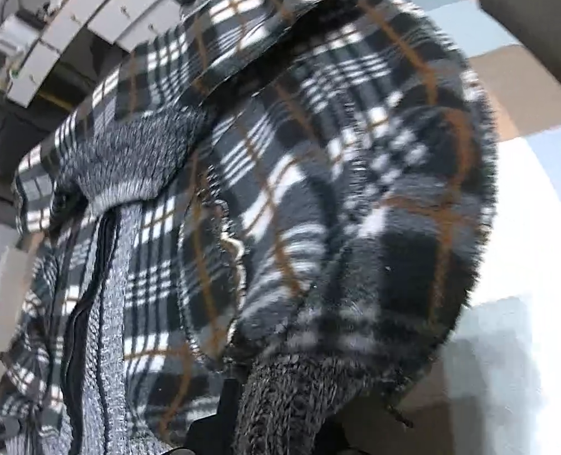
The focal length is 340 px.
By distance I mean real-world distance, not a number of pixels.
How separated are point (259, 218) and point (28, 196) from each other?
36.9 centimetres

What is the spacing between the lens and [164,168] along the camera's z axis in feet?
0.811

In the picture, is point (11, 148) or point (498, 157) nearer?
point (498, 157)

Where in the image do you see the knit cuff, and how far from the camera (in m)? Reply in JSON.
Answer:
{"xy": [273, 416], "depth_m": 0.076}

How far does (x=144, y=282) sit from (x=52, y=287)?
0.197 m

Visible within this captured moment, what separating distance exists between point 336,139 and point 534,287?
0.113 metres

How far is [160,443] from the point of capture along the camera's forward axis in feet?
0.490

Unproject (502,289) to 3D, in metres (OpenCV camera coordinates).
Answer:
(0.084, 0.019, 0.108)

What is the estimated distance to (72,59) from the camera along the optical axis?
5.190 ft

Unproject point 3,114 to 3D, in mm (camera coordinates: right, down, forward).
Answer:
(-1410, -695, 1291)

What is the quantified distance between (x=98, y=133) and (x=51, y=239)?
196 millimetres

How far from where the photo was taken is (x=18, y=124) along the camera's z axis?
4.552ft

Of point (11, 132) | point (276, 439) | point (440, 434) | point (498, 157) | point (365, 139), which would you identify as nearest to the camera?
point (276, 439)

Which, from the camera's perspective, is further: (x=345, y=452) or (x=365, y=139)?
(x=365, y=139)

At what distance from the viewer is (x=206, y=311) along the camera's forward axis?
0.171m

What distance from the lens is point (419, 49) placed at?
0.524 feet

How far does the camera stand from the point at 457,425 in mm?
95

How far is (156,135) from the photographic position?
0.250 m
